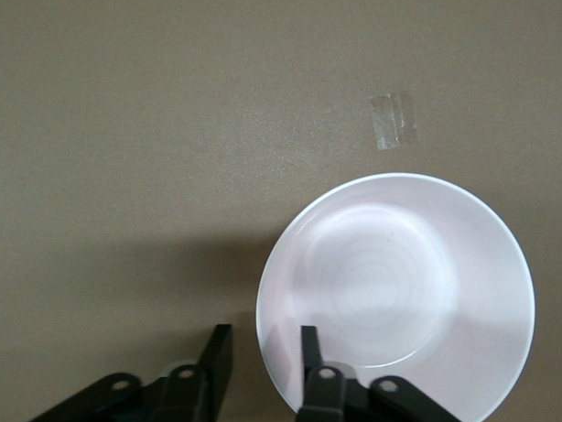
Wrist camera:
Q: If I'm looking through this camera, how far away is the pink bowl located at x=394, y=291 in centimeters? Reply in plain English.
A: The pink bowl located at x=394, y=291 has a depth from the camera of 19.2 cm.
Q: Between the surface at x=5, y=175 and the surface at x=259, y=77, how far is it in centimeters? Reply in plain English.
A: The distance of the surface at x=259, y=77 from the surface at x=5, y=175 is about 14.2 cm.
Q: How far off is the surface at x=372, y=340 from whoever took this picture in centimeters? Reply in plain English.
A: In this image, the depth of the surface at x=372, y=340 is roughly 19.2 cm.
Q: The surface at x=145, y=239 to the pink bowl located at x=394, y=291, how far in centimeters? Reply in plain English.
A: The distance of the surface at x=145, y=239 from the pink bowl located at x=394, y=291 is about 13.7 cm.
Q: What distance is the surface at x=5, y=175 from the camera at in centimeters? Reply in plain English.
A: The distance from the camera to the surface at x=5, y=175 is 18.6 cm.
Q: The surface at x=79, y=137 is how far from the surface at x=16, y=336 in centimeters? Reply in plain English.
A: The straight-line distance between the surface at x=16, y=336 and the surface at x=79, y=137 is 10.9 cm.
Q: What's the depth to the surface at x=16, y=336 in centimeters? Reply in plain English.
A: The estimated depth of the surface at x=16, y=336 from the camera is 18.7 cm.
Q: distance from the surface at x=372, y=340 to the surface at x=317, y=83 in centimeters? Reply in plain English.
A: The segment joining the surface at x=372, y=340 and the surface at x=317, y=83 has a length of 14.3 cm.
